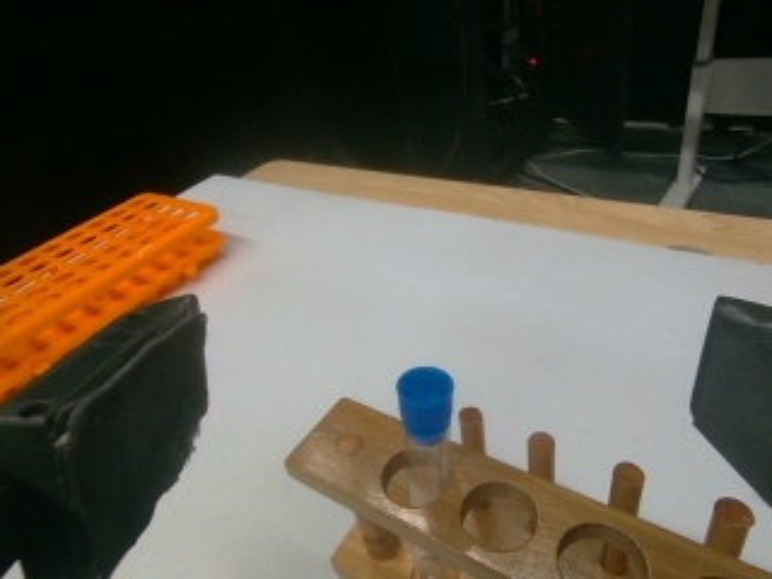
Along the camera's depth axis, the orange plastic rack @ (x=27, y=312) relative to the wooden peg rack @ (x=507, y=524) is farther.
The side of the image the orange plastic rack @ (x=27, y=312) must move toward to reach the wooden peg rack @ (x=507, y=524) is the right.
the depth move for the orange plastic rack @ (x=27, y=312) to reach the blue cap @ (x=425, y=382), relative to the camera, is closer
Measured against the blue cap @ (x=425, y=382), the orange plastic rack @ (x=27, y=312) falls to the left in the image.
